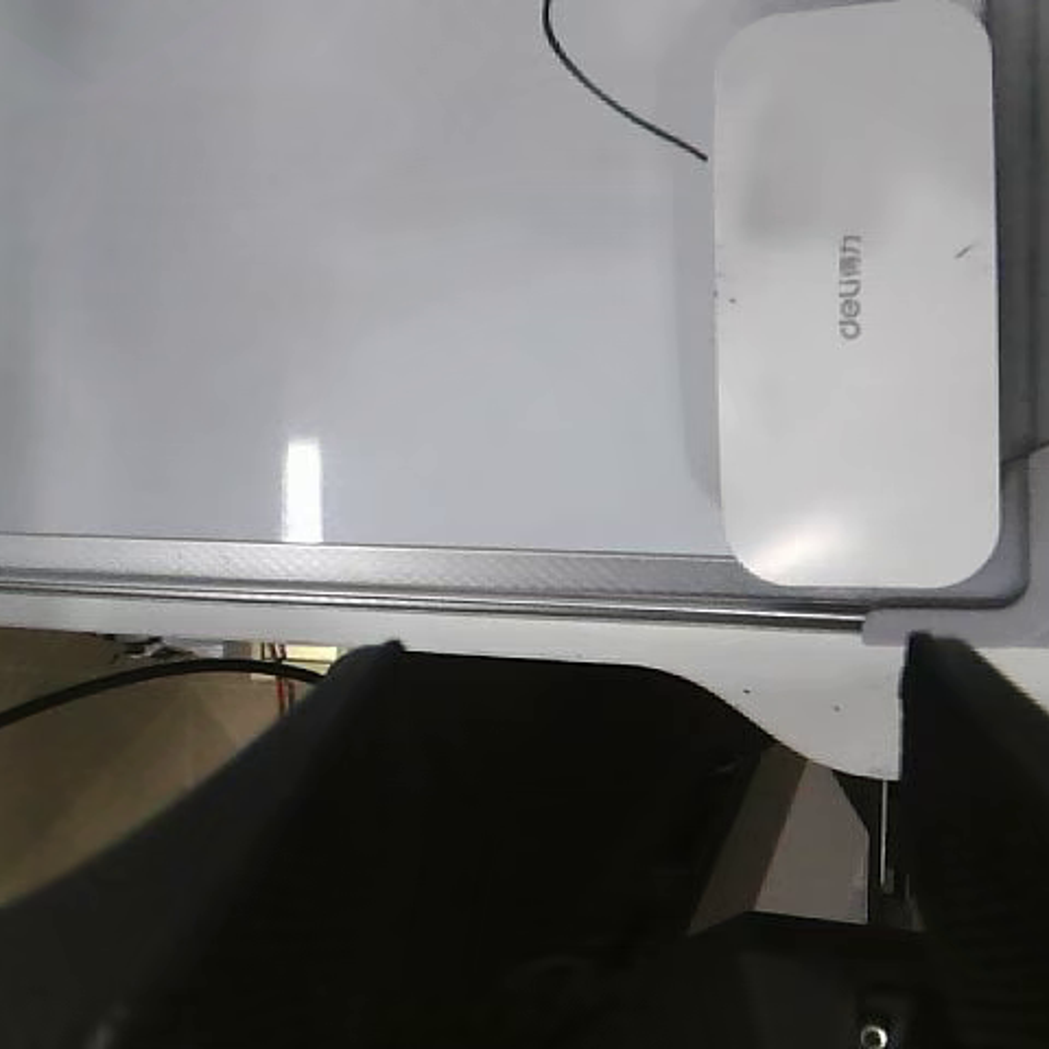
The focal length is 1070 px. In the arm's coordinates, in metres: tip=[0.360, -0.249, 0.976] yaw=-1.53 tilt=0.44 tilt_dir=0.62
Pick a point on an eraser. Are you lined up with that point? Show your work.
Eraser: pixel (853, 285)
Spot straight below the gripper: (778, 558)
Gap right in the image ≈ 0.017 m
Gap up in the image ≈ 0.061 m
Image right, in the arm's axes = (cos(yaw), sin(yaw)) = (cos(-1.53), sin(-1.53)) = (0.041, -0.999)
Image up, in the arm's axes = (-sin(yaw), cos(yaw)) = (0.999, 0.041)
Move = gap right × image right + gap up × image up = 0.017 × (0.041, -0.999) + 0.061 × (0.999, 0.041) = (0.062, -0.014) m
Target = tip + move = (0.360, -0.249) + (0.062, -0.014) = (0.422, -0.263) m
Length of the move = √(0.062² + (-0.014)²) = 0.064 m
Lined up (within 0.02 m)? 0.064 ≥ 0.02, so no
